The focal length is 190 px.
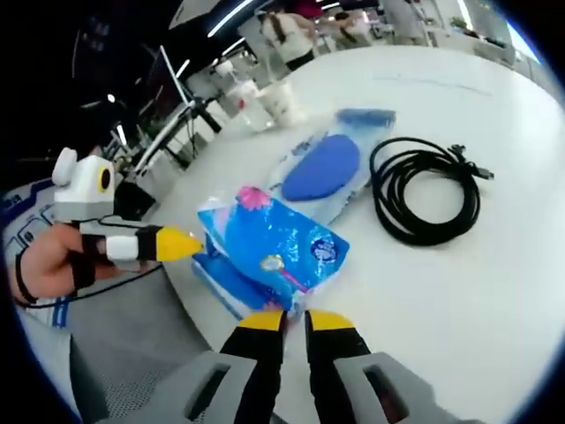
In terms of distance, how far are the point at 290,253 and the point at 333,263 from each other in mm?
32

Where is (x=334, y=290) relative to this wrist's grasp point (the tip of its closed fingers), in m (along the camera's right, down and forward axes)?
(0.023, 0.000, 0.011)

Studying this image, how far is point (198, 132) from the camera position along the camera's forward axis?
61.60 inches

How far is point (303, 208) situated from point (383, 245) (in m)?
0.087

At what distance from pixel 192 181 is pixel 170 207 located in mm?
89

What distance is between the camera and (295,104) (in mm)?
293

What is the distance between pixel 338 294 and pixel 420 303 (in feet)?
0.214

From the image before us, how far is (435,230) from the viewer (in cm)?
11.0

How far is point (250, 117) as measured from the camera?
0.341 meters

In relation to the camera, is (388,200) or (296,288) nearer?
(296,288)

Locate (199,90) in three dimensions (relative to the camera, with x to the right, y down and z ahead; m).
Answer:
(-2.132, -3.058, 3.233)

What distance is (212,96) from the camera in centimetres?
343.2

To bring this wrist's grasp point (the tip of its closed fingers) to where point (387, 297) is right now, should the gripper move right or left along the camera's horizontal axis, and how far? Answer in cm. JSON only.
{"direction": "right", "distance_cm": 6.0}

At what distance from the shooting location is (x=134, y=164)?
19.59 inches

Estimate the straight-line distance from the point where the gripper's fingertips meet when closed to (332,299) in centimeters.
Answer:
2.4

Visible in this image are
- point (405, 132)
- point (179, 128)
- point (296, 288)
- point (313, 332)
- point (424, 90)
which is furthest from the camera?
point (179, 128)

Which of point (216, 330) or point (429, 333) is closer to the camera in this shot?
point (429, 333)

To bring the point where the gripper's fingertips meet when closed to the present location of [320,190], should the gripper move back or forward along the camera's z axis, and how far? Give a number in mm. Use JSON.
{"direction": "forward", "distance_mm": 58}

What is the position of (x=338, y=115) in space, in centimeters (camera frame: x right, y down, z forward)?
(6.9, -15.2, 23.3)

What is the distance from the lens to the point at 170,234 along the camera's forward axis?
14.0 centimetres

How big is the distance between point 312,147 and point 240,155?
174mm

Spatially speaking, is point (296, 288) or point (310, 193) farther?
point (310, 193)

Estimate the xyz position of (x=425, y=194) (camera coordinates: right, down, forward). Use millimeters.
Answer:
(124, -24, 138)

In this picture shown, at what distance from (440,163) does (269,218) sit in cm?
17.5

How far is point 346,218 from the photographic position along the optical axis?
0.167 metres

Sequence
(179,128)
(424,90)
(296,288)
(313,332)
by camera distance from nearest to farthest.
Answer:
(313,332) → (296,288) → (424,90) → (179,128)

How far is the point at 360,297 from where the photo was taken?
0.413ft
